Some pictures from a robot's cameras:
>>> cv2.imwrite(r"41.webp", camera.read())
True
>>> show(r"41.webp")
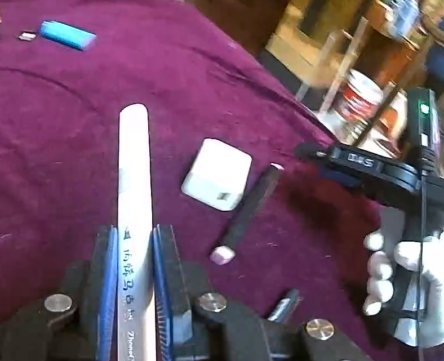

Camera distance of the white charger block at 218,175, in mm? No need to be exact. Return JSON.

{"answer_mm": 301}

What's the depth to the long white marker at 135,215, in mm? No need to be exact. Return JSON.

{"answer_mm": 122}

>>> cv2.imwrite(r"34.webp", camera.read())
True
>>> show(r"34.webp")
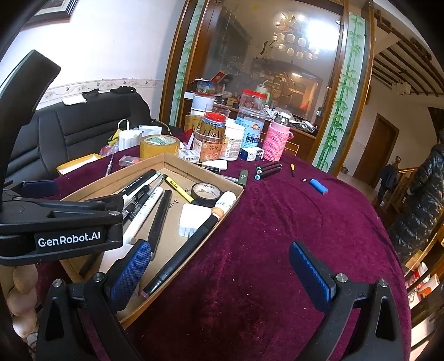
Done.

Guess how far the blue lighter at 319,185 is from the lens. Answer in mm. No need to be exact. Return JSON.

{"answer_mm": 493}

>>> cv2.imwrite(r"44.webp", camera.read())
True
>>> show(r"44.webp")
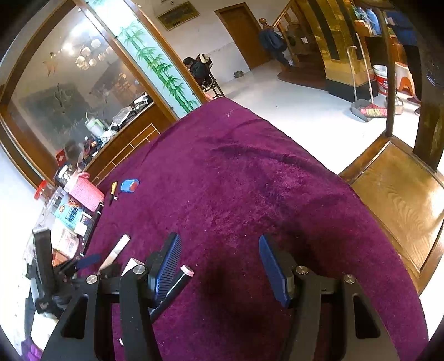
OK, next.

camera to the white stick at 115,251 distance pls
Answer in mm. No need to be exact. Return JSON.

{"answer_mm": 247}

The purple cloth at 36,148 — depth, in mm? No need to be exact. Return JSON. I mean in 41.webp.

{"answer_mm": 266}

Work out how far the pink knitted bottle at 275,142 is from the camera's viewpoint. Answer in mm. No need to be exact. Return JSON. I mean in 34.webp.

{"answer_mm": 550}

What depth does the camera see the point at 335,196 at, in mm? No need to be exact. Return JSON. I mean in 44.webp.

{"answer_mm": 130}

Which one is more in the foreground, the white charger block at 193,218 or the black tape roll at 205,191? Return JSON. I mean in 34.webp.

{"answer": "white charger block"}

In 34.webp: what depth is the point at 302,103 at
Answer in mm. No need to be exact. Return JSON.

{"answer_mm": 1138}

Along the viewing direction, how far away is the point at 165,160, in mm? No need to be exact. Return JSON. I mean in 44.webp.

{"answer_mm": 386}

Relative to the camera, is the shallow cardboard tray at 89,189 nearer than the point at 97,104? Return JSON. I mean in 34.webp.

{"answer": true}

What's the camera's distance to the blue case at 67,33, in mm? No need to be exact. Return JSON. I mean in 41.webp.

{"answer_mm": 395}

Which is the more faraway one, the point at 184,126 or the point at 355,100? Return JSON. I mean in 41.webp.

{"answer": "point at 355,100"}

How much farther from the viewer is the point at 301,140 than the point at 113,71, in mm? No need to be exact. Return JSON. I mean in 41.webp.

{"answer_mm": 65}

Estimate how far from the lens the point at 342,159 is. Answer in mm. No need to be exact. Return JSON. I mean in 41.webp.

{"answer_mm": 292}

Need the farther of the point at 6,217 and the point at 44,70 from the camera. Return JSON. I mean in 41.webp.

{"answer": "point at 44,70"}

